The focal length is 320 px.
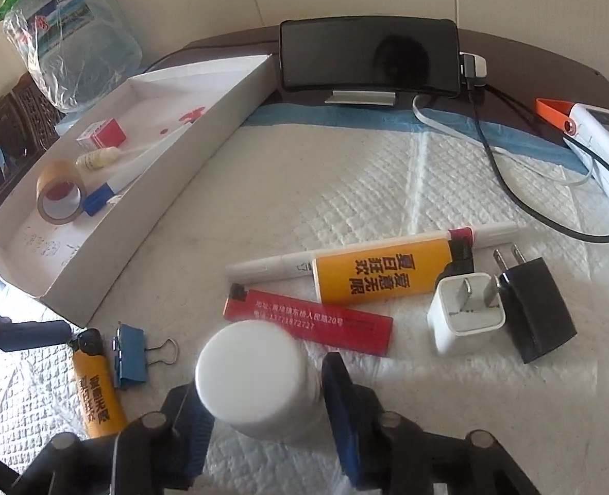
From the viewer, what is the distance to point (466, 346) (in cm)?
11.5

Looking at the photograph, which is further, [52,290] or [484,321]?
[52,290]

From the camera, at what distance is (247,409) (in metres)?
0.079

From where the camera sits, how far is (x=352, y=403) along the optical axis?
8.3cm

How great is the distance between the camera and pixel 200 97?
33.5 cm

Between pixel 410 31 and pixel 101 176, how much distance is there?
0.323 meters

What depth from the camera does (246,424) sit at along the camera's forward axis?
78 mm

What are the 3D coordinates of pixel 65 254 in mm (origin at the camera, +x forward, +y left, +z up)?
(213, 200, -2)

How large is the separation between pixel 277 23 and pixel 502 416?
0.707 metres

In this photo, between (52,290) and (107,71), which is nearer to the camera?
(52,290)

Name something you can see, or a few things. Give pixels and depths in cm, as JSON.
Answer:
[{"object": "white pen", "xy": [275, 265], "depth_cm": 16.5}, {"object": "black plug", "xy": [533, 309], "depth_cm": 11.1}, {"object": "white bottle", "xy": [259, 381], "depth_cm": 8.6}, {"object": "red lighter", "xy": [311, 322], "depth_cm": 13.6}, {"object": "white plug", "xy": [466, 319], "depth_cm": 10.8}]

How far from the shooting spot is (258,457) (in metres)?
0.112

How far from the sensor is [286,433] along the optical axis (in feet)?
0.308

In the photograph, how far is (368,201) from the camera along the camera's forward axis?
0.186 m

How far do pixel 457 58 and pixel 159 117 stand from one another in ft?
1.049

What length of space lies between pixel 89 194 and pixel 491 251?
0.334 metres

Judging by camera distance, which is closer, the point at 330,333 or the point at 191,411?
the point at 191,411

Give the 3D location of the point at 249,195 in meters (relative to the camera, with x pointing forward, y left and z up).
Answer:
(0.209, 0.037, 0.035)
